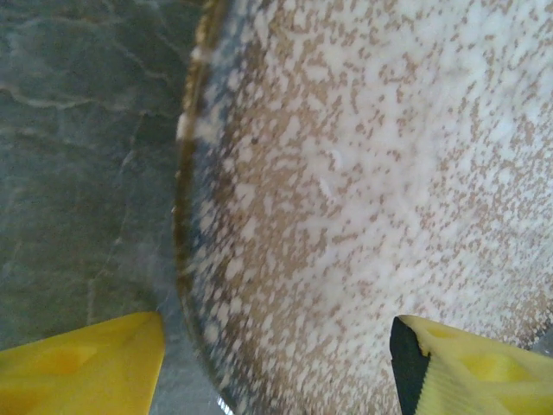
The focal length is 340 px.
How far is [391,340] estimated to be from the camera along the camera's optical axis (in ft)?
0.309

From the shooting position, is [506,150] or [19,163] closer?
[19,163]

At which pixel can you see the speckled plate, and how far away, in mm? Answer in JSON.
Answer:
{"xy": [371, 173], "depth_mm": 94}

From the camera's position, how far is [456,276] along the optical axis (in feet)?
0.464

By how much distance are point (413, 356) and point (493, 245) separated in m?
0.095

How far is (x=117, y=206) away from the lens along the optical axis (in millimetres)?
74

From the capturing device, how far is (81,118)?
6.4cm

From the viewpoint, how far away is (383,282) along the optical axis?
0.119 metres

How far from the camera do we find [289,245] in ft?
0.294

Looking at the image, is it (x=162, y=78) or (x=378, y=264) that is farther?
(x=378, y=264)

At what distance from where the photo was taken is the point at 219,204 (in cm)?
6.7

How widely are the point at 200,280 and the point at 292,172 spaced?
0.105ft

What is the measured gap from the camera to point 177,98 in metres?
0.071

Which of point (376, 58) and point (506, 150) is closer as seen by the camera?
point (376, 58)

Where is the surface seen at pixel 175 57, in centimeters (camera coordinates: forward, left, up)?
(6.7, 1.9, 3.0)

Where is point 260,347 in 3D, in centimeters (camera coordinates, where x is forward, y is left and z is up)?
(9.5, 0.3, -3.9)

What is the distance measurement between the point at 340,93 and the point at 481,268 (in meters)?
0.117

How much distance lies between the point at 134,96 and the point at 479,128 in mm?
101
